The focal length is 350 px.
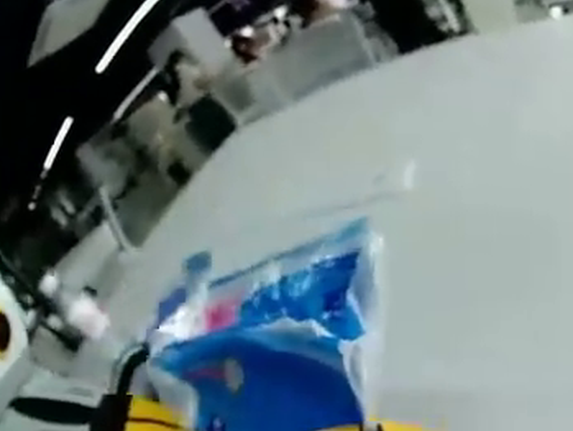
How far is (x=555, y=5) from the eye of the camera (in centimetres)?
179.2

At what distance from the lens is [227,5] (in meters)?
3.066

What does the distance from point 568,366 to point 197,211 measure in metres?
0.717

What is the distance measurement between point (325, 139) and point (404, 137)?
0.620 feet

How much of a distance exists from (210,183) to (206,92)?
3.004m

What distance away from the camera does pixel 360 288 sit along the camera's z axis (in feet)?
0.426

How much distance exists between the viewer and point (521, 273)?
0.648 ft

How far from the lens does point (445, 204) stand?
11.73 inches

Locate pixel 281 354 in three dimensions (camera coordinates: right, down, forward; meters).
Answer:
(-0.003, 0.055, 0.131)

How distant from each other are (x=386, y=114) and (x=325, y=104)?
287 millimetres

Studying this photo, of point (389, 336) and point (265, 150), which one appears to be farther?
point (265, 150)

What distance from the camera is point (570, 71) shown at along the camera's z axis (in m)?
0.342

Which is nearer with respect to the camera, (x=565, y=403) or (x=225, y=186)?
(x=565, y=403)

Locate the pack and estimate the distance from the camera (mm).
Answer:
(261, 342), 136 mm

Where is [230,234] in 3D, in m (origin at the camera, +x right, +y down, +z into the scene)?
(-0.087, 0.028, 0.540)

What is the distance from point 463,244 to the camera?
0.251 metres

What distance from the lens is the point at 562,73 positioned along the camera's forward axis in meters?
0.350

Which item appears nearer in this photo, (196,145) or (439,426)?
(439,426)
